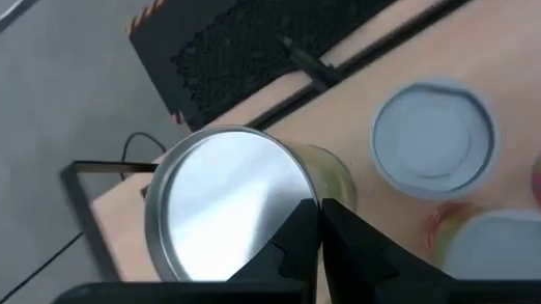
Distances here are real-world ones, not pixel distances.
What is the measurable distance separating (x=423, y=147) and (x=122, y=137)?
1.396 m

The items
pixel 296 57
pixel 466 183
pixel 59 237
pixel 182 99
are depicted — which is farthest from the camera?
pixel 59 237

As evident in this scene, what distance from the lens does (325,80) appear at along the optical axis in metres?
0.283

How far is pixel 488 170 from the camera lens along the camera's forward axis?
0.156m

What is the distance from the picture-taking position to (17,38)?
5.306 feet

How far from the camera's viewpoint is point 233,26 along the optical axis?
0.636 m

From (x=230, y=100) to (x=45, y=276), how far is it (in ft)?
4.710

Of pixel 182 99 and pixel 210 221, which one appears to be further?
pixel 182 99

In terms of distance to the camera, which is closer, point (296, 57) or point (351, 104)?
point (351, 104)

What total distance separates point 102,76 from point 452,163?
1.534 metres

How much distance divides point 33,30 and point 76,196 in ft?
5.972

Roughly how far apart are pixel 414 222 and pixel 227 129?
17.8 cm

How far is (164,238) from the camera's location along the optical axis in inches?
5.22

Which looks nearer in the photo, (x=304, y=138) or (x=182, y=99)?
(x=304, y=138)

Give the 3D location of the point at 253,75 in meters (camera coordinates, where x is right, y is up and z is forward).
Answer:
(-0.031, 0.140, 0.620)

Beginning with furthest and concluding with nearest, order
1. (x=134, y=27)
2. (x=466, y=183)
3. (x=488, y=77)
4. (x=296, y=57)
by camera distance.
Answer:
(x=134, y=27), (x=296, y=57), (x=488, y=77), (x=466, y=183)

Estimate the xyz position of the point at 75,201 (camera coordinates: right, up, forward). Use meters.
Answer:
(-0.094, -0.024, 0.165)

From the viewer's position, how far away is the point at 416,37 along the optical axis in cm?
24.7

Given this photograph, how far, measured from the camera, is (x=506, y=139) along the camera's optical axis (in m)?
0.225

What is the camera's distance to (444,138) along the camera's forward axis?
0.166m

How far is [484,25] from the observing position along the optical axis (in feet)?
0.765

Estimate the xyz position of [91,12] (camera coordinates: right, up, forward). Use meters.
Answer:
(-0.765, 0.595, 1.474)

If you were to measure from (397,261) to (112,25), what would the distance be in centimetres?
162.7
